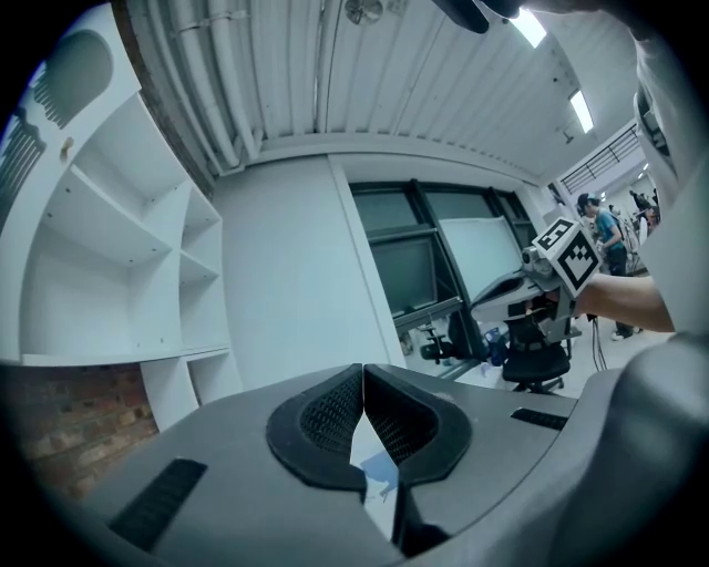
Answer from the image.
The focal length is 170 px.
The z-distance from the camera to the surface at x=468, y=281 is 5.5 ft.
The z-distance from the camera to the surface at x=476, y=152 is 5.9 ft.
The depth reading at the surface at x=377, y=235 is 4.9 ft.
